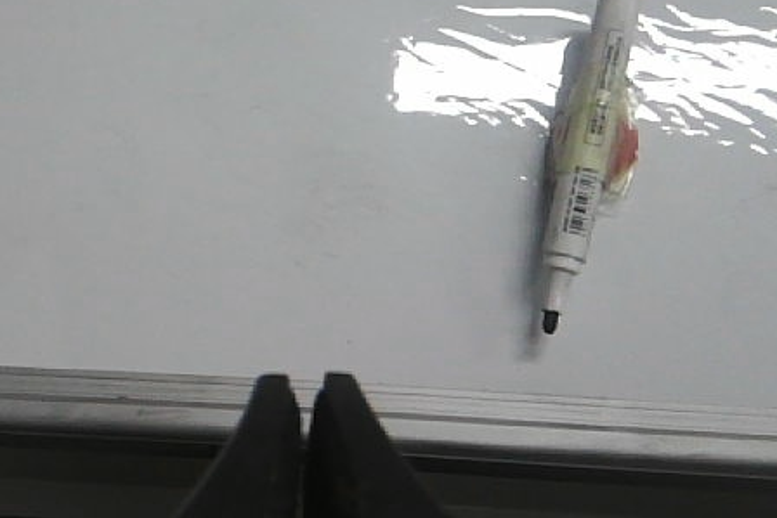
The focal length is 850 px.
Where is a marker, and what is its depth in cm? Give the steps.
Location: (592, 132)
Edges: (551, 145), (636, 151)
Size in the image = sqrt((636 - 551)^2 + (151 - 145)^2) = 85 px
Physical size: about 3.0 cm
Distance from the camera = focal length * physical size / size in the image = 850 * 3.0 / 85 = 30.0 cm
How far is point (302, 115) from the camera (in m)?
0.33
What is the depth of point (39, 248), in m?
0.31
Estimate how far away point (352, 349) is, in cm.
29.7
